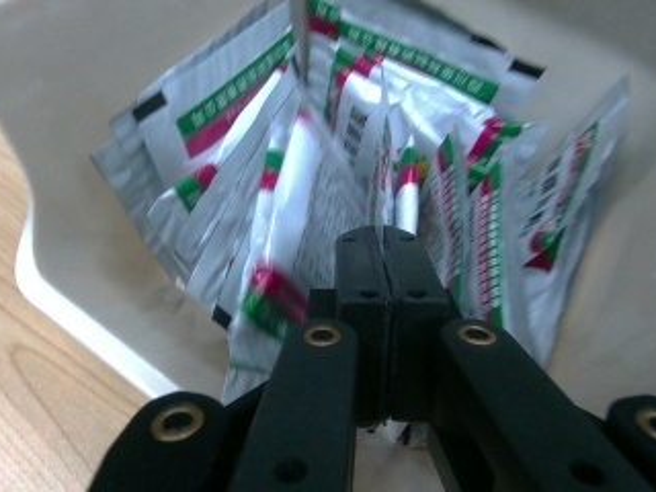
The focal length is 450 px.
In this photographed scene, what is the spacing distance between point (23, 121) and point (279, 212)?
0.203 ft

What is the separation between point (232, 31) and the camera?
130 mm

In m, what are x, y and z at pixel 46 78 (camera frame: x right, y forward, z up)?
(-0.060, 0.095, 0.036)

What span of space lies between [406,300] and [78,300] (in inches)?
3.34

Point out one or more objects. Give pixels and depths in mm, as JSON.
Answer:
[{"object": "sachets", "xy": [234, 132], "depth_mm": 132}]

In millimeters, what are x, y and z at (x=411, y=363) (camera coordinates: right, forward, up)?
(15, 80, -21)

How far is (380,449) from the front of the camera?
0.150m

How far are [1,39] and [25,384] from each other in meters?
0.117

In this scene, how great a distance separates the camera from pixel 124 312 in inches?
4.83

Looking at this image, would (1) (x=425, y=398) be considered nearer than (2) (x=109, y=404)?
Yes

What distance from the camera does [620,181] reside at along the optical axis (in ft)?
0.449

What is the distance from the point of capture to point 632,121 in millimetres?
137

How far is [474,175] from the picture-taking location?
0.137 meters

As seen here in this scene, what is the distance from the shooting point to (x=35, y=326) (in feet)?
0.531

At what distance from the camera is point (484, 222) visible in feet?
0.433

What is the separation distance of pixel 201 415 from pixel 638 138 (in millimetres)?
146

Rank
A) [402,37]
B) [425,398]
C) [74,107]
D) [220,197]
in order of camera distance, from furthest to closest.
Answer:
[402,37], [220,197], [74,107], [425,398]

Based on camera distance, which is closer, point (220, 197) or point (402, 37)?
point (220, 197)
